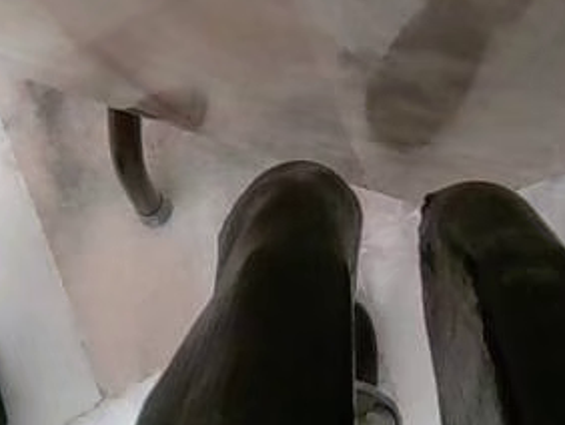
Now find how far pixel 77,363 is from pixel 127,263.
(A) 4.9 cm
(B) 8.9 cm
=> (B) 8.9 cm
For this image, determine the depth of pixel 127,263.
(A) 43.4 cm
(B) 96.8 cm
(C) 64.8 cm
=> (C) 64.8 cm
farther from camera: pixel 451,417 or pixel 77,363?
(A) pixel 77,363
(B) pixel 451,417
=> (A) pixel 77,363
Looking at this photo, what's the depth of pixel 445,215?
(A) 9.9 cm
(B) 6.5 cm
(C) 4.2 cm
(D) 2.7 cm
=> (A) 9.9 cm
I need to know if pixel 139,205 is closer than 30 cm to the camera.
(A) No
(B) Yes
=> (A) No
